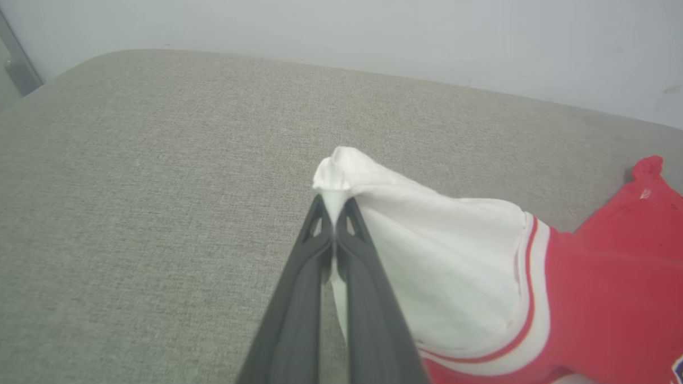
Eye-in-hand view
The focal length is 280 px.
How far is the spot at (592, 94) away from the spot at (69, 238)?
A) 89.2 centimeters B) 140.2 centimeters C) 36.1 centimeters D) 56.7 centimeters
A
camera to the spot at (607, 49) distance pls
A) 101.0 centimeters B) 13.3 centimeters C) 26.2 centimeters D) 51.4 centimeters
D
How far is it from the spot at (472, 111) over to the spot at (132, 247)?
A) 38.1 centimeters B) 20.7 centimeters
A
Compare the depth of the spot at (472, 111) and the spot at (132, 247); which is closer to the camera?
A) the spot at (472, 111) B) the spot at (132, 247)
B
Camera-to-spot at (592, 94) range?
A) 104.6 centimeters B) 32.9 centimeters C) 186.5 centimeters D) 58.7 centimeters
D
Please determine how far apart the spot at (280, 90) and the spot at (593, 245) are.
A) 11.3 centimeters B) 19.7 centimeters C) 34.5 centimeters D) 60.4 centimeters
C
Nearer to camera: the spot at (593, 245), or the spot at (69, 238)?
A) the spot at (69, 238) B) the spot at (593, 245)
A
What depth would a depth sensor at the camera report for the spot at (280, 90)?
A) 150.5 centimeters B) 32.9 centimeters C) 15.4 centimeters D) 70.4 centimeters
B
